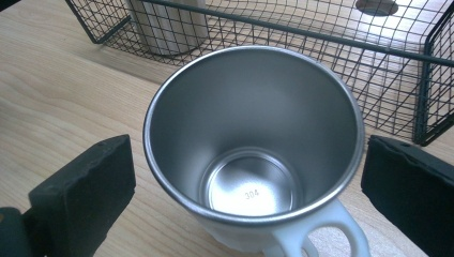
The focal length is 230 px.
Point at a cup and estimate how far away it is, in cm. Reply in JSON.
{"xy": [254, 125], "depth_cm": 14.9}
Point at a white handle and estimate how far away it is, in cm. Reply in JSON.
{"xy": [331, 216], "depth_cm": 7.9}
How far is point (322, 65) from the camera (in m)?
0.104
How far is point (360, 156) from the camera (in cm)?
7.2
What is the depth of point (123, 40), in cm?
30.8
